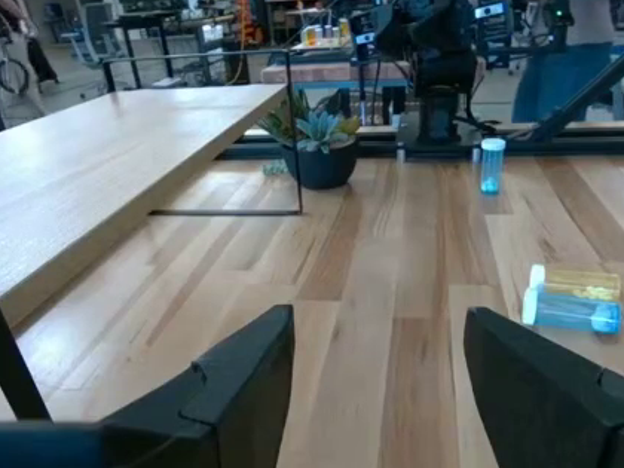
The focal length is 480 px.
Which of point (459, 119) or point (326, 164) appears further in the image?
point (459, 119)

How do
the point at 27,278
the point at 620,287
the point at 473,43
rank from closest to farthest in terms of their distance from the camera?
the point at 27,278, the point at 620,287, the point at 473,43

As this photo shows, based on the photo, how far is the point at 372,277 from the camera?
0.42 meters

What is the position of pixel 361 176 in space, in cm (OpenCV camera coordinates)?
(6.9, -7.9, 66.1)

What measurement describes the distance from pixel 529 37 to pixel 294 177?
1.027ft

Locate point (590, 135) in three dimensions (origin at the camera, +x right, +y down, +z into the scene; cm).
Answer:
(40.9, -14.4, 67.9)

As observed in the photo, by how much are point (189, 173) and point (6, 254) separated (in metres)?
0.12

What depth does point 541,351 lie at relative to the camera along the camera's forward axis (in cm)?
7.9

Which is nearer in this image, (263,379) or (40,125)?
(263,379)

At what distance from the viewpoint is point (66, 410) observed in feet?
1.02

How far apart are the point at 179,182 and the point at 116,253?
0.27 m

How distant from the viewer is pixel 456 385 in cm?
29.8

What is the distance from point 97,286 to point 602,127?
0.71m

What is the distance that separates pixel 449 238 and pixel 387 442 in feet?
0.84

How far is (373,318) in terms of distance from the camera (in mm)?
370

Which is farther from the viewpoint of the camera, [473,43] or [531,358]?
[473,43]

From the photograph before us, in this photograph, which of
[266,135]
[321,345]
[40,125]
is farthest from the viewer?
[266,135]

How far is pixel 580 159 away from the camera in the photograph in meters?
0.64

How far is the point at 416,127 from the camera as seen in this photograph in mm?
757

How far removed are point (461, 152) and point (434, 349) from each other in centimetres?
42.2

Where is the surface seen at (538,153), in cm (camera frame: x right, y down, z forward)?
(32.8, -11.6, 67.6)

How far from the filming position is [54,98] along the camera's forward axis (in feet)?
12.61

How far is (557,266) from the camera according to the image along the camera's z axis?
1.344 ft
